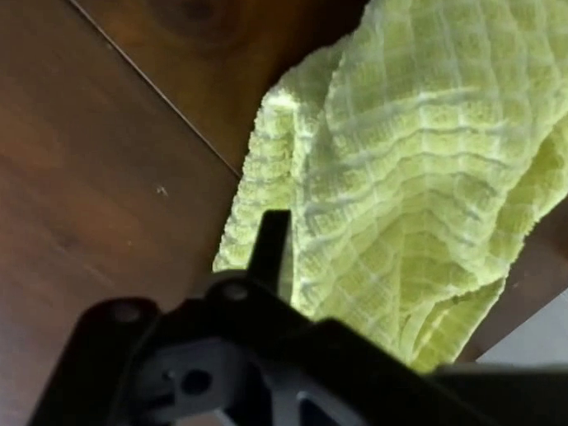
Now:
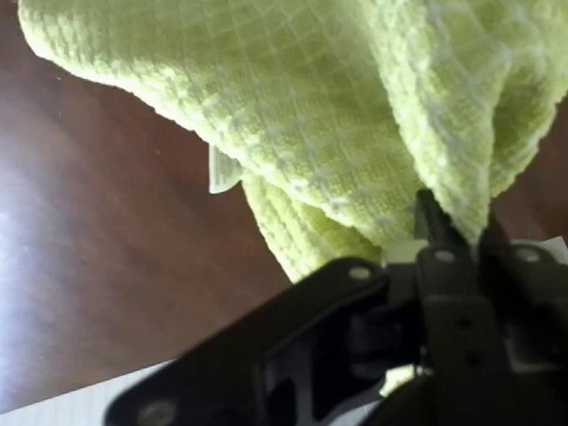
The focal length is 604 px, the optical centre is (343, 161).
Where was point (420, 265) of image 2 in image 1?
on the gripper
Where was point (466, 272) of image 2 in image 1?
on the gripper
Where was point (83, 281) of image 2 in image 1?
out of view
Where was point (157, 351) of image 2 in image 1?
out of view
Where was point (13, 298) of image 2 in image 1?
out of view
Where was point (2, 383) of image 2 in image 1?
out of view
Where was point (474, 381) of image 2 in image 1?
on the gripper
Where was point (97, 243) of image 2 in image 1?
out of view
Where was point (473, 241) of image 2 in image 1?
on the gripper
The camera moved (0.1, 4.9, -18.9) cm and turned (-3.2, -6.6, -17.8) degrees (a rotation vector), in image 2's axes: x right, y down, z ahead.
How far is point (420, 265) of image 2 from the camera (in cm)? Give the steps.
In image 1: it moves with the camera, so can't triangulate
Depth ≈ 12.4 cm
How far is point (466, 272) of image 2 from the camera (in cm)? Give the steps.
In image 1: it moves with the camera, so can't triangulate
Depth ≈ 12.1 cm
